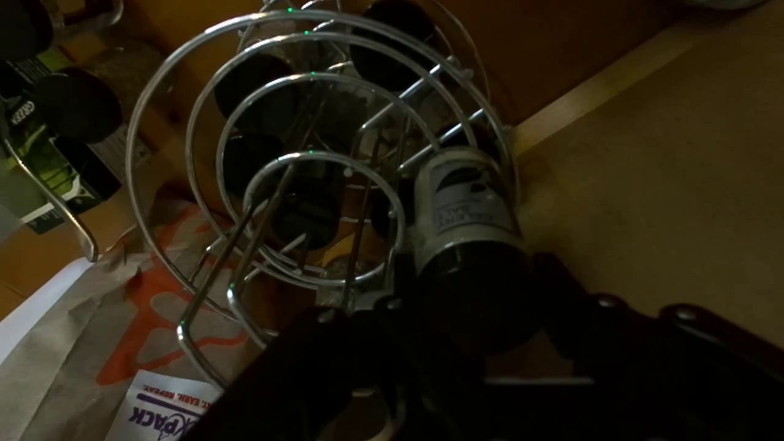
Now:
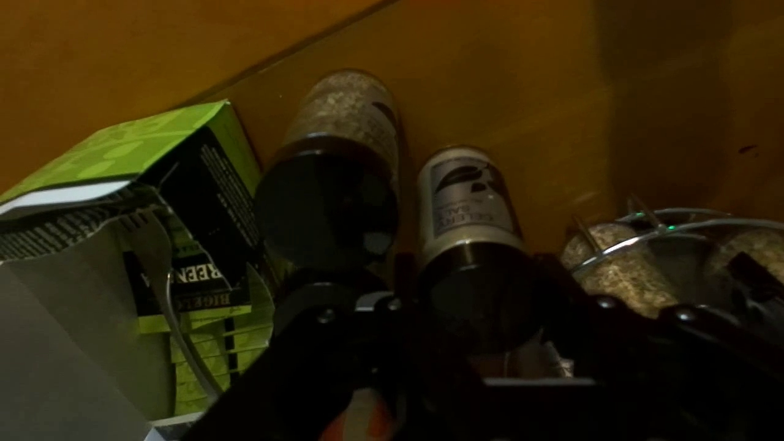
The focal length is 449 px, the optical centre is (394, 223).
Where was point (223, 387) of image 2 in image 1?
[55, 186]
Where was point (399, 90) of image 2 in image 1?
out of view
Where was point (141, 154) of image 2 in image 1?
out of view
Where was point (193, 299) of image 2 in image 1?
[23, 131]
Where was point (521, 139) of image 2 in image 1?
out of view
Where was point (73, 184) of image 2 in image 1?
out of view
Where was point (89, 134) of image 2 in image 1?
out of view
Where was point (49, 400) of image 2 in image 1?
out of view
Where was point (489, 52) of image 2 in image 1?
out of view
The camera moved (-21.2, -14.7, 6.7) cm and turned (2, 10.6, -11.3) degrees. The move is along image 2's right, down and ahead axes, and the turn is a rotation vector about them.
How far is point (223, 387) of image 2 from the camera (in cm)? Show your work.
Match in image 1: (55, 186)
Lens distortion: small
With the camera's turn undone = (55, 186) rotated by (-2, -10.6, 11.3) degrees = (-80, 110)
Parallax in x = -80 - 223 = -303 px
Pixels from centre = -80 - 394 = -474 px
Depth = (focal length × move right - pixels from centre × move ahead) / parallax = (449 × (-21.2) - (-474) × 6.7) / (-303) = (-9518.8 - (-3175.8)) / (-303) = -6343 / (-303) = 20.9 cm
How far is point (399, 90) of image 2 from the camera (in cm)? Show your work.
Match in image 1: out of view, so can't triangulate
Estimated depth ≈ 20.5 cm
